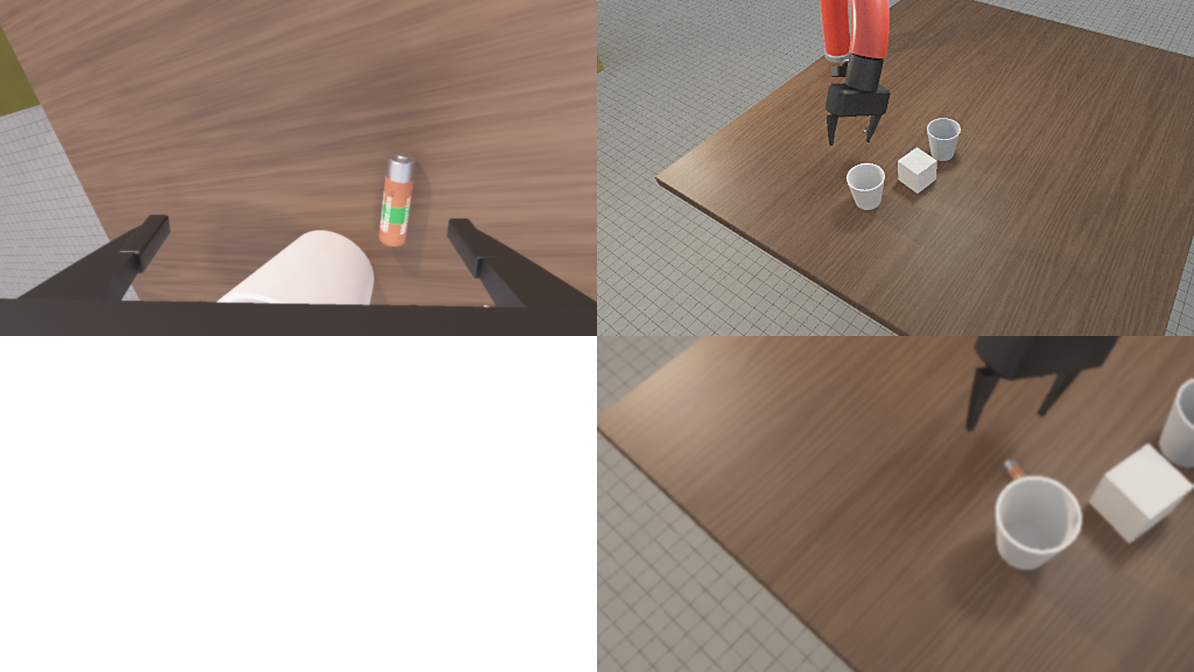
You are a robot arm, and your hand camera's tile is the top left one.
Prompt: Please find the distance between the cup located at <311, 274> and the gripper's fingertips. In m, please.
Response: The cup located at <311, 274> is 0.077 meters away.

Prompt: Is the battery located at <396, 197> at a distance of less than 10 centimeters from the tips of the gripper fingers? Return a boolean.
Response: true

